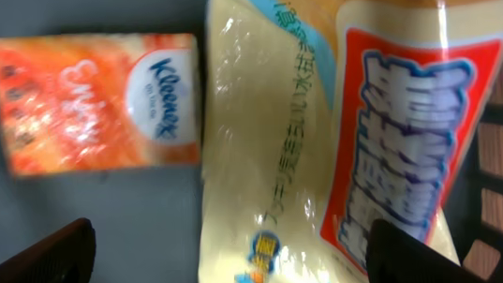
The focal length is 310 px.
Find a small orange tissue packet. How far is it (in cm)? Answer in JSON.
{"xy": [96, 91], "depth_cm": 11.2}
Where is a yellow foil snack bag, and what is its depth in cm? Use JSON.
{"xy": [360, 43], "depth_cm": 8.1}
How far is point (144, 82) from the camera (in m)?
0.11
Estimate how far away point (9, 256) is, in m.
0.15
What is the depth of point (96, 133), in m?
0.12
